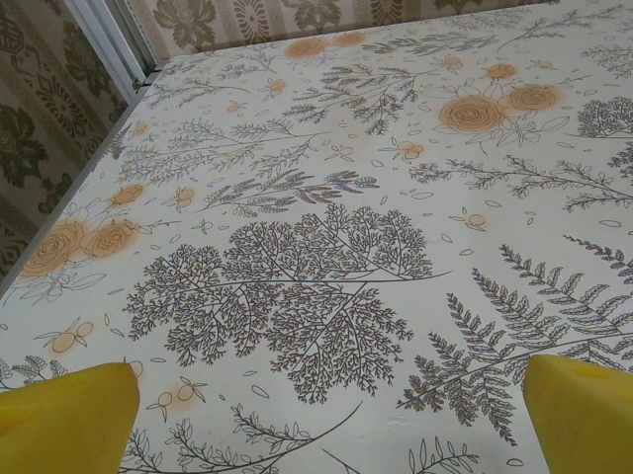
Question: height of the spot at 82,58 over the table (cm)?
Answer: 2.1 centimetres.

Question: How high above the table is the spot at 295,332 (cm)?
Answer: 0.0 centimetres.

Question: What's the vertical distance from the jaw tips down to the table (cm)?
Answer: 6.2 centimetres.

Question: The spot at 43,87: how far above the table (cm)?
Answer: 2.6 centimetres.

